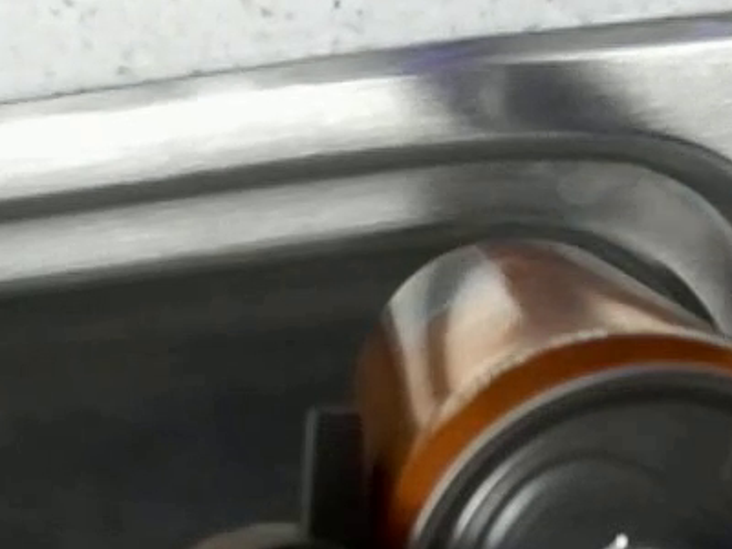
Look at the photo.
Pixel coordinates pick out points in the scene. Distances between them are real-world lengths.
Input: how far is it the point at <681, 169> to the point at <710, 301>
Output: Looks like 30 millimeters.
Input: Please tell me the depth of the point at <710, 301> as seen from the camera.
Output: 293 millimeters.
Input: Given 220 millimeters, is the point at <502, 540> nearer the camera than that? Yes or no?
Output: yes
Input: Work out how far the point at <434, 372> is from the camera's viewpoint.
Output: 155 millimeters or so.
